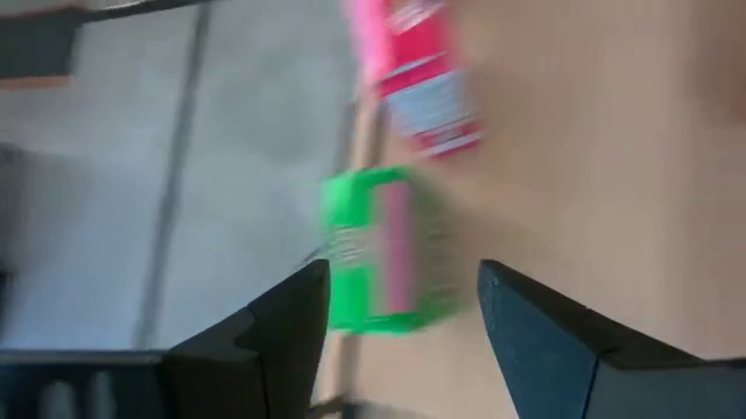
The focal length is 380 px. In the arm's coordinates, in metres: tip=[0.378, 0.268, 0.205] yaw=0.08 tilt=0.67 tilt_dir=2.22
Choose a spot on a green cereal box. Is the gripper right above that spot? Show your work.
Green cereal box: pixel (385, 251)
Where the gripper would land: (486, 284)
Gap right in the picture ≈ -0.024 m
Gap up in the picture ≈ 0.013 m
Picture right, in the arm's axes = (cos(yaw), sin(yaw)) = (cos(0.08), sin(0.08)) = (0.997, 0.080)
Picture up, in the arm's axes = (-sin(yaw), cos(yaw)) = (-0.080, 0.997)
Move = gap right · picture right + gap up · picture up = -0.024 · (0.997, 0.080) + 0.013 · (-0.080, 0.997) = (-0.025, 0.011) m
New position = tip + move = (0.378, 0.268) + (-0.025, 0.011) = (0.353, 0.279) m
Distance to move = √((-0.025)² + 0.011²) = 0.027 m
Lined up (within 0.02 m)? 0.027 ≥ 0.02, so no
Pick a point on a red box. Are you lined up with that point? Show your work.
Red box: pixel (421, 80)
Where the gripper would land: (486, 284)
Gap right in the picture ≈ -0.007 m
Gap up in the picture ≈ 0.089 m
Picture right, in the arm's axes = (cos(yaw), sin(yaw)) = (cos(0.08), sin(0.08)) = (0.997, 0.080)
Picture up, in the arm's axes = (-sin(yaw), cos(yaw)) = (-0.080, 0.997)
Move = gap right · picture right + gap up · picture up = -0.007 · (0.997, 0.080) + 0.089 · (-0.080, 0.997) = (-0.014, 0.088) m
New position = tip + move = (0.378, 0.268) + (-0.014, 0.088) = (0.364, 0.356) m
Distance to move = √((-0.014)² + 0.088²) = 0.089 m
Lined up (within 0.02 m)? 0.089 ≥ 0.02, so no
